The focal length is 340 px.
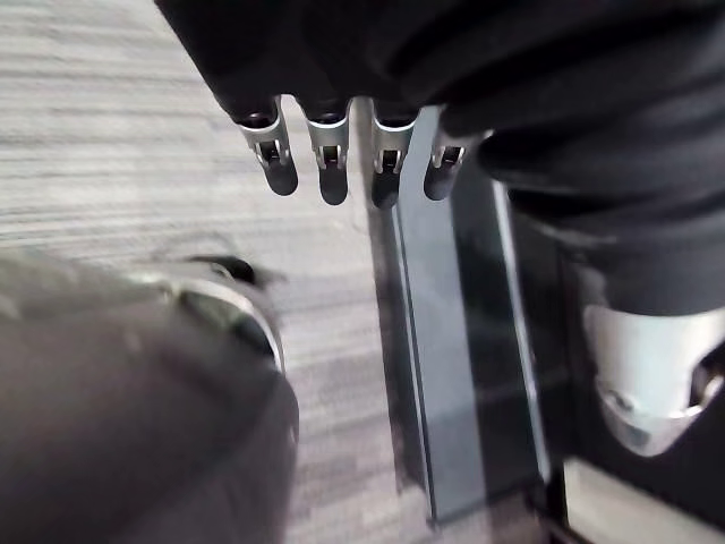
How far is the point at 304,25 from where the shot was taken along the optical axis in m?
0.06

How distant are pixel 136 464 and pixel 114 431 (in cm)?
1.3

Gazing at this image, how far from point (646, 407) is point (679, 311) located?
0.04 meters

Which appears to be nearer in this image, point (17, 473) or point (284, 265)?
point (17, 473)

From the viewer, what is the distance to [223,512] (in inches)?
5.55

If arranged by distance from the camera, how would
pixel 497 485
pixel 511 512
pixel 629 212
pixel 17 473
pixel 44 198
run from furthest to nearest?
1. pixel 511 512
2. pixel 497 485
3. pixel 44 198
4. pixel 17 473
5. pixel 629 212

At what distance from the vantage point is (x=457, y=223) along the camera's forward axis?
0.58m

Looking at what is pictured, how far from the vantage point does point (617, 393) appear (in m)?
0.11

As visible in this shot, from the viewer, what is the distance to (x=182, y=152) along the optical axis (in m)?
0.54

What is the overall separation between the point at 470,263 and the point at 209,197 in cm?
44.0

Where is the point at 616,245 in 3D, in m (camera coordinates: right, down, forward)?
(0.050, -0.008, 0.072)

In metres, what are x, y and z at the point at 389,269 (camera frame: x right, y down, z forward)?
(0.029, -0.025, 0.624)

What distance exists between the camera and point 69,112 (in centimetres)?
48.9

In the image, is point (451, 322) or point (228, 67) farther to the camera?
point (451, 322)

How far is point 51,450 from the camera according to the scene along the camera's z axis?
0.10 metres

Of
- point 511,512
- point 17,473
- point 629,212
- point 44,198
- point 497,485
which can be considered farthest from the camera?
point 511,512

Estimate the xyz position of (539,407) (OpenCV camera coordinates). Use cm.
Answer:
(29.6, 22.2, 61.7)

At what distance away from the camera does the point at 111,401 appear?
0.12 metres

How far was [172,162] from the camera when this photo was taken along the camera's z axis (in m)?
0.54

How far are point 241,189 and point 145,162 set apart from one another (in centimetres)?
13.8

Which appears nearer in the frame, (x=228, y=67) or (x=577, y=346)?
(x=228, y=67)

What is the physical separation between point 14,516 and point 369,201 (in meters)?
0.61

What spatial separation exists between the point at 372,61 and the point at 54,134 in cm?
63.3
